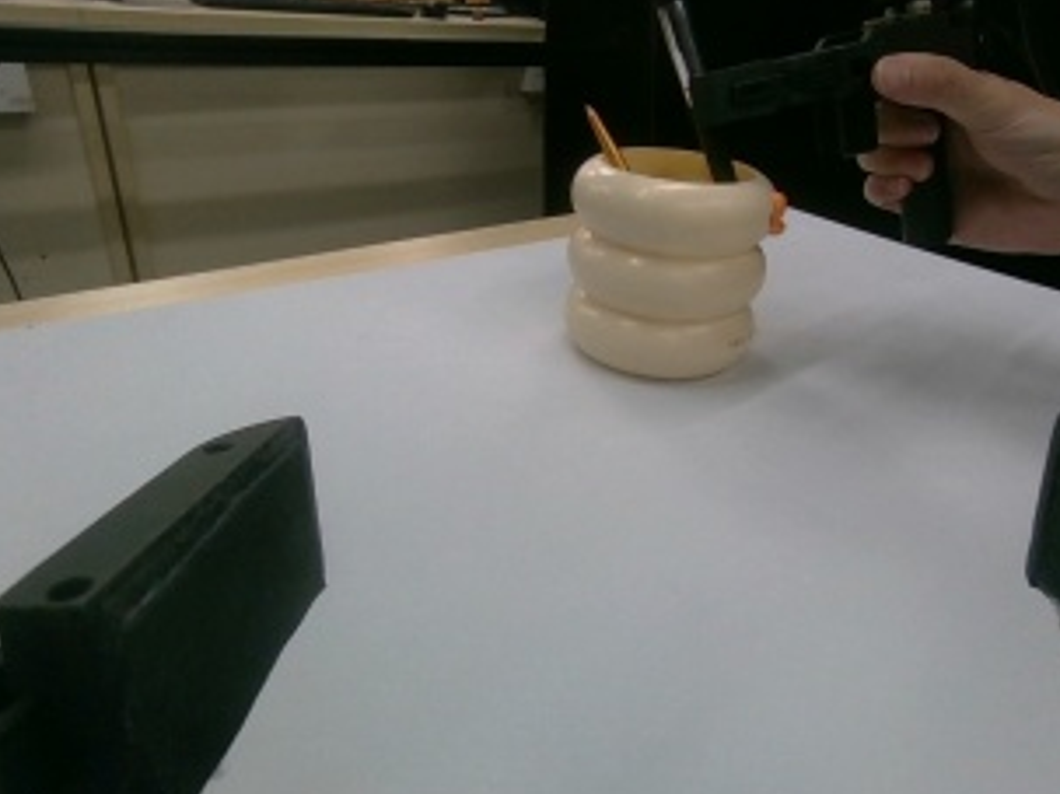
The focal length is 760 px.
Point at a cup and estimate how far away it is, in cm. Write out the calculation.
Position in the image: (673, 229)
Edges: (568, 252), (762, 274)
Span in the image = √((762 − 568)² + (274 − 252)²) = 195 px
Real span ≈ 9.7 cm
Distance = focal length × real span / span in the image = 760 × 9.7 / 195 = 37.8 cm
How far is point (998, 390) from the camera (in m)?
0.41
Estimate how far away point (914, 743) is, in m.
0.21
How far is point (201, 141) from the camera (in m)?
1.40
